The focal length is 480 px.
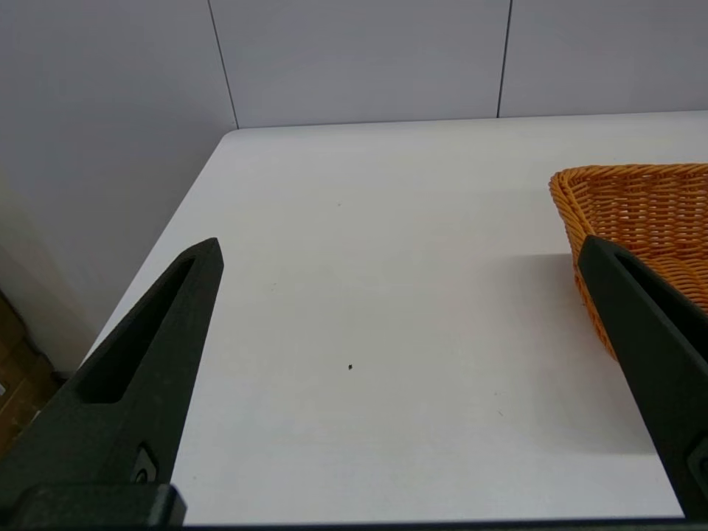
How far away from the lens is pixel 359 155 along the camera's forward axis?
0.657m

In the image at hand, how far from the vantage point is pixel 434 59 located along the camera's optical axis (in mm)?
687

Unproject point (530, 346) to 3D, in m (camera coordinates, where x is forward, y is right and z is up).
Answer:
(0.373, 0.141, -0.065)

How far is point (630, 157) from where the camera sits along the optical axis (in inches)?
24.03

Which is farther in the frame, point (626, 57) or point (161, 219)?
point (161, 219)

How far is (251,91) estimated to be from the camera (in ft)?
2.384

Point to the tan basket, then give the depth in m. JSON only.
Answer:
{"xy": [704, 244], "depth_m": 0.416}

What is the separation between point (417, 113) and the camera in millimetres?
738

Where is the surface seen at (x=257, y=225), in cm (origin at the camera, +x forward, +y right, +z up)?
(53.5, -10.7, 4.5)

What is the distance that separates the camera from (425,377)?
35.6 centimetres

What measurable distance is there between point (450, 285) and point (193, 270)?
0.354 m

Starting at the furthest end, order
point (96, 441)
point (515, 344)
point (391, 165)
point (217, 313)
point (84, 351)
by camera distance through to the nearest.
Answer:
point (84, 351), point (391, 165), point (217, 313), point (515, 344), point (96, 441)

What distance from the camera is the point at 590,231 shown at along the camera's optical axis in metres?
0.347

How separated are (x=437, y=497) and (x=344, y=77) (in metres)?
0.599

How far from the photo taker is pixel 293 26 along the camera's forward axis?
66.5 cm

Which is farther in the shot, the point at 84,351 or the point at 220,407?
the point at 84,351

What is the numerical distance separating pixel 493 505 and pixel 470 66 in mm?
605

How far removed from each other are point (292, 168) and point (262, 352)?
1.063 ft
